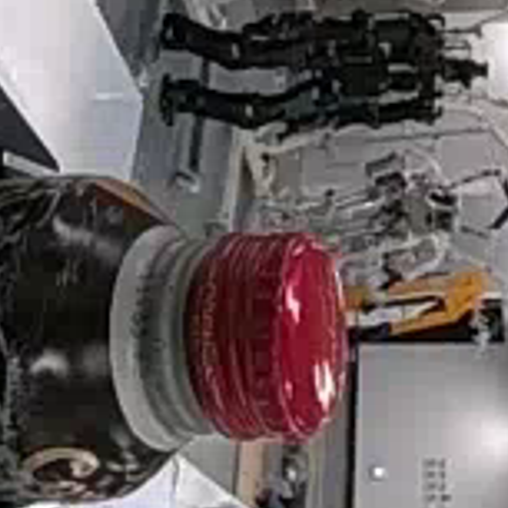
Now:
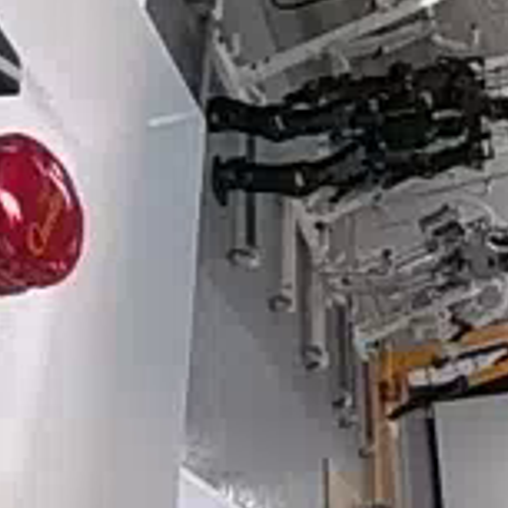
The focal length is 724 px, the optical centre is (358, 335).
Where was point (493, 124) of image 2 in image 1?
[446, 84]
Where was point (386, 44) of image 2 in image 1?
out of view
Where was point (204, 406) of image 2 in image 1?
hidden
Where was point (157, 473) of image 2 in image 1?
hidden
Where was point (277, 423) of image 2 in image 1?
hidden
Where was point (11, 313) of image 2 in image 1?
out of view
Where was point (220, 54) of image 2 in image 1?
out of view
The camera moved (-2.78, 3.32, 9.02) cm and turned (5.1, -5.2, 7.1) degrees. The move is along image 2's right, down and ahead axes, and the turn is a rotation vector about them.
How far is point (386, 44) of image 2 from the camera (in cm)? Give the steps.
Same point in image 1: out of view, so can't triangulate
Depth by eye: about 338.3 cm
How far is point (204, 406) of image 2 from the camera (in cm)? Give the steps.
Same point in image 1: hidden, so can't triangulate
Depth by eye: about 265.7 cm
